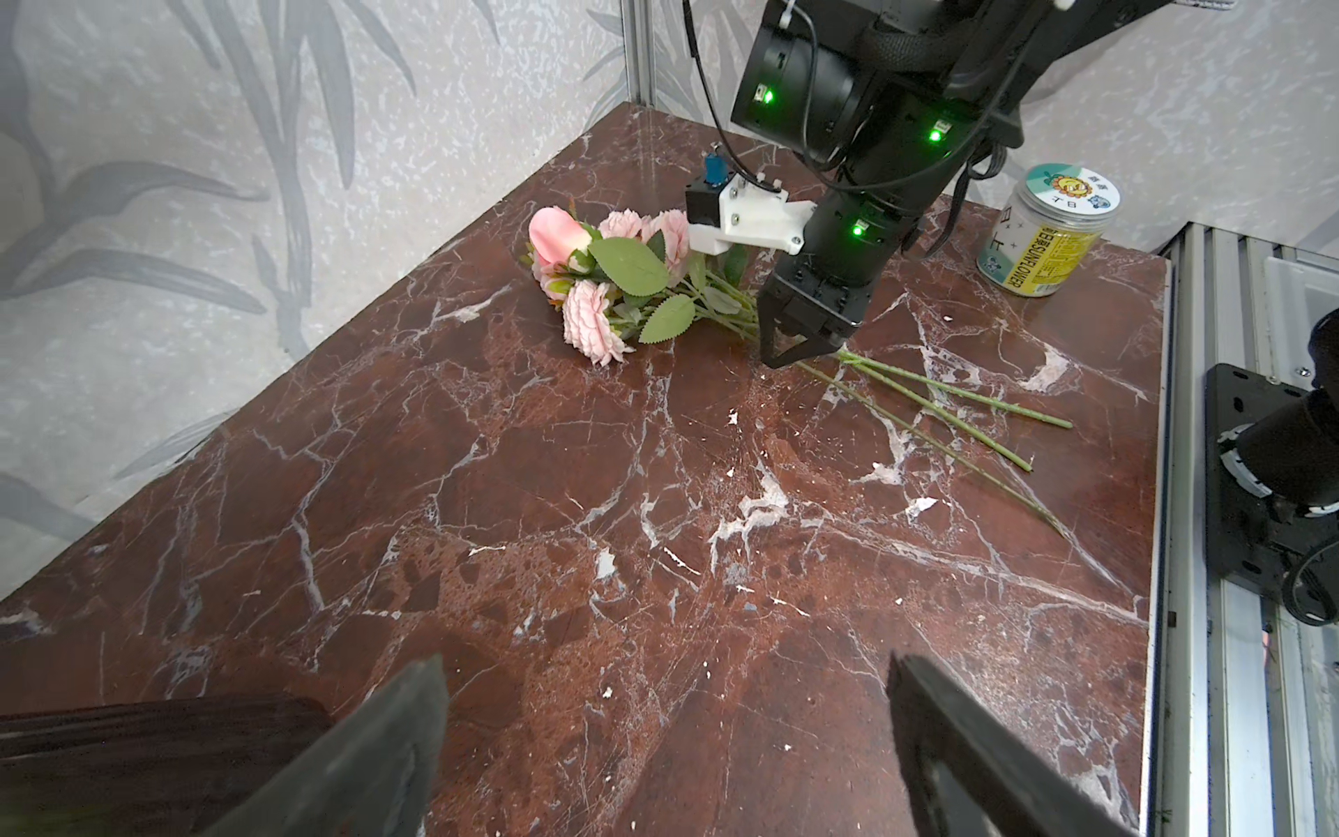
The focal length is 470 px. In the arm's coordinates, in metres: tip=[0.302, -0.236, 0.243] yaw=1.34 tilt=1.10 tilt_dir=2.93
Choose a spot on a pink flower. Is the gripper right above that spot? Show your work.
Pink flower: pixel (588, 333)
Spot straight below the gripper: (685, 747)
Offset right in the image ≈ -0.076 m
Offset up in the image ≈ 0.278 m
Image right, in the arm's axes = (cos(yaw), sin(yaw)) = (cos(1.34), sin(1.34)) = (0.229, 0.973)
Image up, in the arm's axes = (-sin(yaw), cos(yaw)) = (-0.973, 0.229)
Move = offset right · image right + offset up · image up = -0.076 · (0.229, 0.973) + 0.278 · (-0.973, 0.229) = (-0.288, -0.010) m
Target = tip + move = (0.302, -0.236) + (-0.288, -0.010) = (0.014, -0.246) m
Distance to move = √((-0.288)² + (-0.010)²) = 0.288 m
Lined up (within 0.02 m)? 0.288 ≥ 0.02, so no
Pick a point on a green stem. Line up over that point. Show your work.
Green stem: pixel (867, 361)
Spot straight below the gripper: (685, 747)
Offset right in the image ≈ 0.175 m
Offset up in the image ≈ 0.276 m
Image right, in the arm's axes = (cos(yaw), sin(yaw)) = (cos(1.34), sin(1.34)) = (0.229, 0.973)
Image up, in the arm's axes = (-sin(yaw), cos(yaw)) = (-0.973, 0.229)
Move = offset right · image right + offset up · image up = 0.175 · (0.229, 0.973) + 0.276 · (-0.973, 0.229) = (-0.228, 0.233) m
Target = tip + move = (0.302, -0.236) + (-0.228, 0.233) = (0.074, -0.003) m
Distance to move = √((-0.228)² + 0.233²) = 0.326 m
Lined up before the move (within 0.02 m)? 0.326 ≥ 0.02, so no
